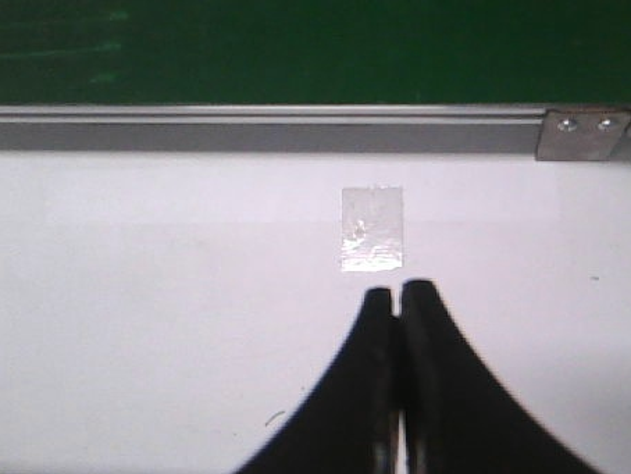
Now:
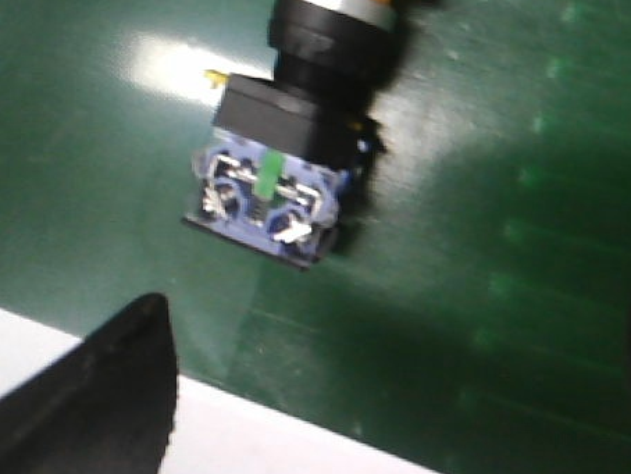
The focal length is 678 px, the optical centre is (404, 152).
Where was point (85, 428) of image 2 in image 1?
on the gripper
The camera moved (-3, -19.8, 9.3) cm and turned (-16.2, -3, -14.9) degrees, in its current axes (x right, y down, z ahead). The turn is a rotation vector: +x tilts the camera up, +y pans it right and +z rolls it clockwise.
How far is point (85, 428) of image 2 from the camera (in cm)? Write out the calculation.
Match in image 1: it moves with the camera, so can't triangulate
Depth ≈ 8.5 cm
